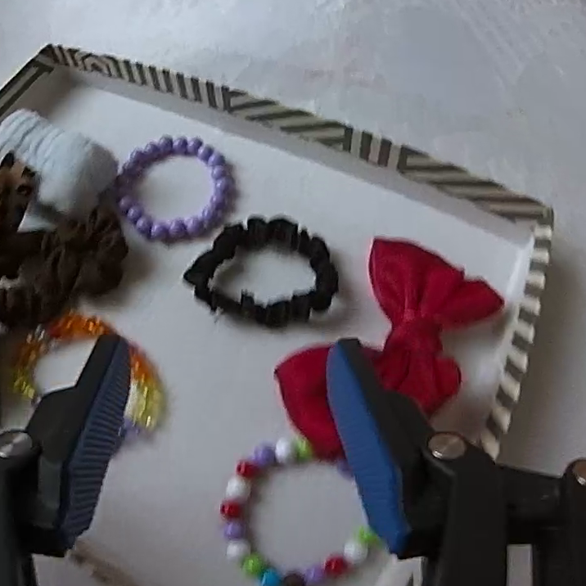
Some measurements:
Prompt: Which side of the red bow is the black scrunchie on, left or right?
a. left
b. right
Response: a

Prompt: To decrease the gap between the black scrunchie and the red bow by moving only the black scrunchie, do I sweep it left or right in the image?
a. right
b. left
Response: a

